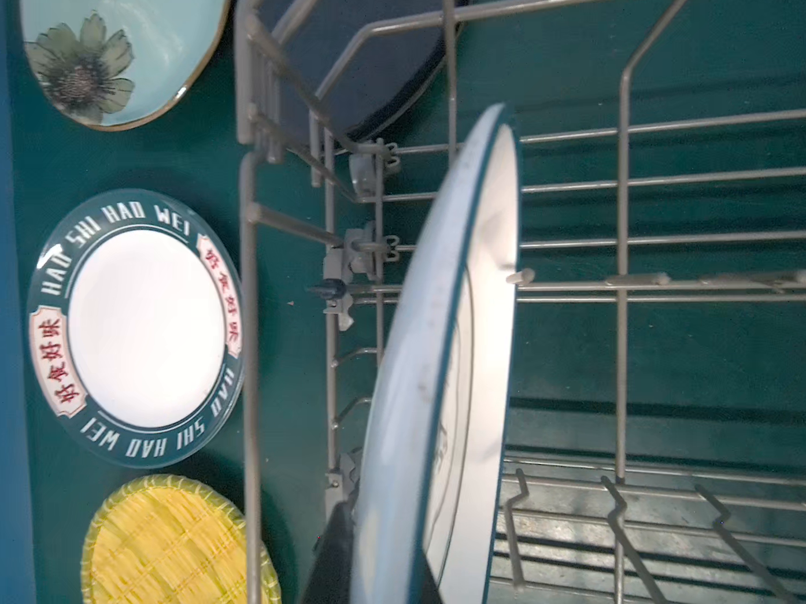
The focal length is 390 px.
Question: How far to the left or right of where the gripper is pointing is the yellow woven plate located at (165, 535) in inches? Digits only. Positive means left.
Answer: 6.3

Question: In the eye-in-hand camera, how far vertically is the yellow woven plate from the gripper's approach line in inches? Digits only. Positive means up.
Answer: -8.3

